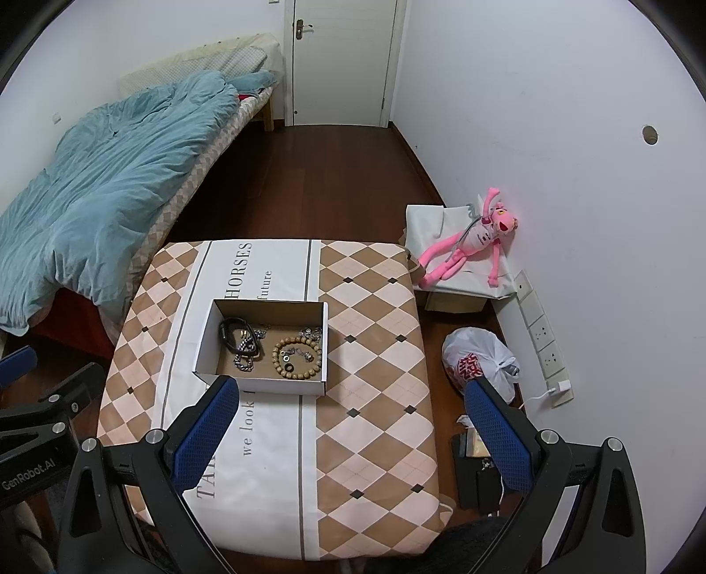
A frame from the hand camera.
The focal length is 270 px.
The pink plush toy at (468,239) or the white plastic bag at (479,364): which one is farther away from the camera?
pink plush toy
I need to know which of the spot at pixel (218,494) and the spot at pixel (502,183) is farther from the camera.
spot at pixel (502,183)
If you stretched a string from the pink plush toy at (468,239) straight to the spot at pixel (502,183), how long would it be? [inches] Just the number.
10.1
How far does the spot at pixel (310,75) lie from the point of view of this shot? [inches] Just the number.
66.0
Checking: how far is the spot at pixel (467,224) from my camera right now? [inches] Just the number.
39.7
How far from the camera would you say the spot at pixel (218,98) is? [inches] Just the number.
37.3
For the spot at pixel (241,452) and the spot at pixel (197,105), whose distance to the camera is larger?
spot at pixel (197,105)
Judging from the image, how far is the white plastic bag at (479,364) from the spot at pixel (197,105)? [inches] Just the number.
63.6
